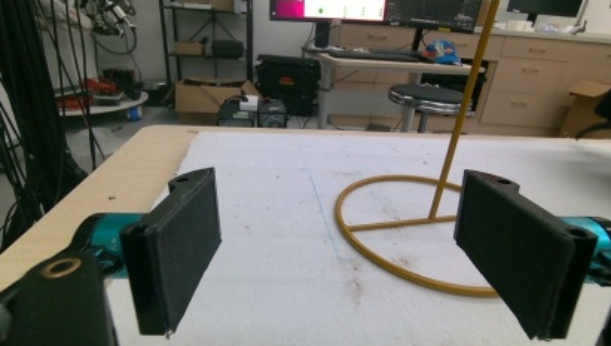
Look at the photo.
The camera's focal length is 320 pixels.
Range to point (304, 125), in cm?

around 253.4 centimetres

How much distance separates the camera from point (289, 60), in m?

around 2.545 metres

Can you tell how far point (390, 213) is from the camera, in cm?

around 28.4 centimetres

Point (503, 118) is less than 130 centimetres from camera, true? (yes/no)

no

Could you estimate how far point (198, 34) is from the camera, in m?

around 2.920 metres

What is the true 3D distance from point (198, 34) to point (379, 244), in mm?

around 3160 millimetres

